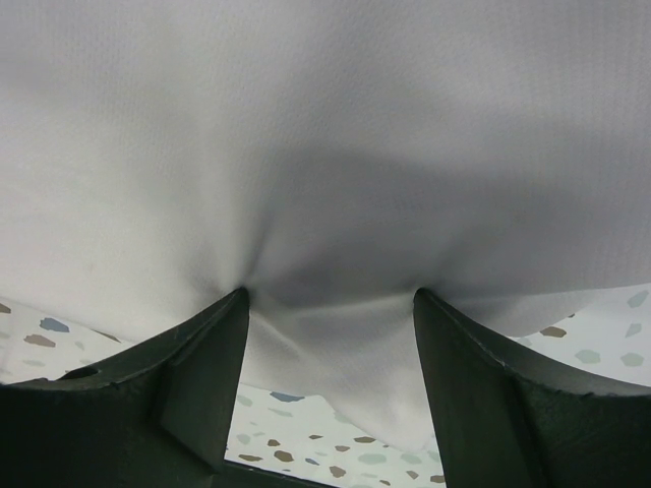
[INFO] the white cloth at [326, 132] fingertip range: 6.3 cm
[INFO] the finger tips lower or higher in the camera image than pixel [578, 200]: lower
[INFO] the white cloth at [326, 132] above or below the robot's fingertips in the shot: above
